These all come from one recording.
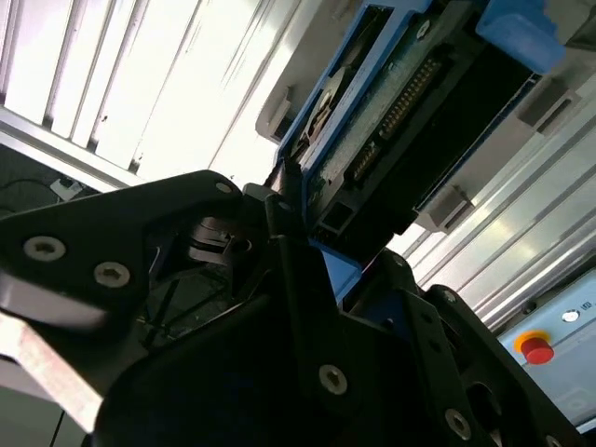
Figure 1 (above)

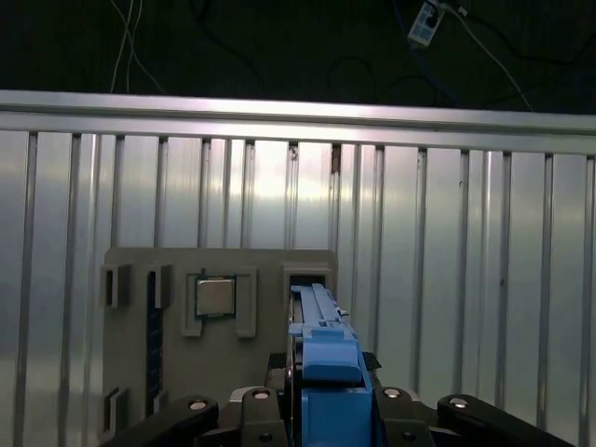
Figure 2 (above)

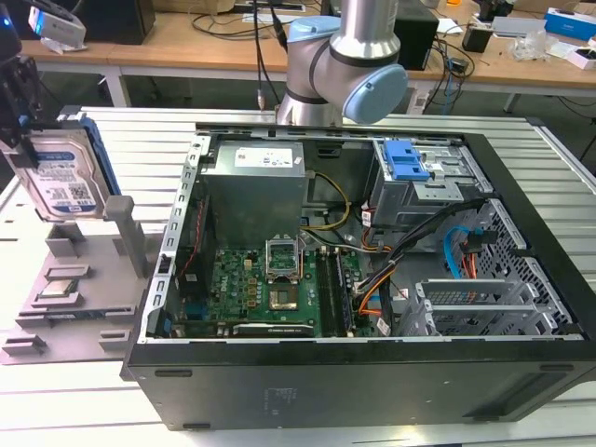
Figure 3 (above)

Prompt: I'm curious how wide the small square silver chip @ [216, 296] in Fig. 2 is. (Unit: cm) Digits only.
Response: 3.3

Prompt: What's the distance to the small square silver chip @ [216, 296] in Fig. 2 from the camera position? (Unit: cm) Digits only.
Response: 31.9

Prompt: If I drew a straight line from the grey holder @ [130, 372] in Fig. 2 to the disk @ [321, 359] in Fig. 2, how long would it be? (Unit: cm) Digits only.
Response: 27.0

